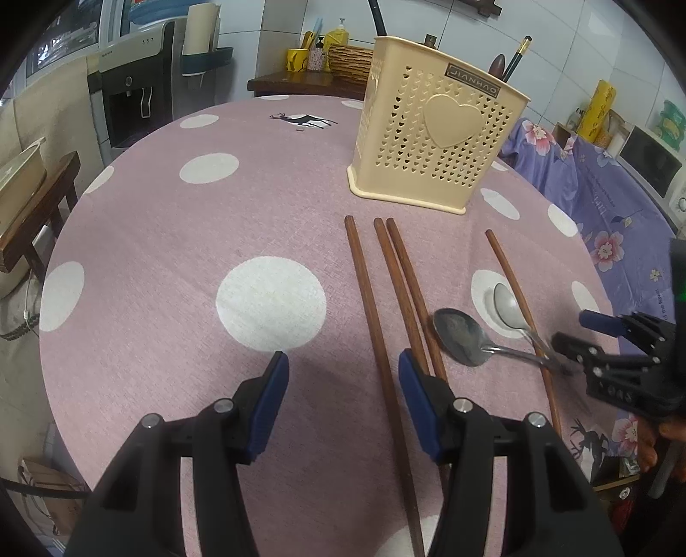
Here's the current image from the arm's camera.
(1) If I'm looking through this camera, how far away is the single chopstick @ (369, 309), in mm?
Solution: Approximately 168 millimeters.
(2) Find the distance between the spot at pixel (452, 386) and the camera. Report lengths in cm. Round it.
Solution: About 15 centimeters from the camera.
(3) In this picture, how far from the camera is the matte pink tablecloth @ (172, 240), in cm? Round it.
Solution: 17 centimeters.
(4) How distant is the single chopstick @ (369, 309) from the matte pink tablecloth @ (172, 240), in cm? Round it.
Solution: It's about 16 centimeters.
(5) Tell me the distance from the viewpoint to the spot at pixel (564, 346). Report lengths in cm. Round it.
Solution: It's 16 centimeters away.
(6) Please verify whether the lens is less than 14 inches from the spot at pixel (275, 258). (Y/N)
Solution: Y
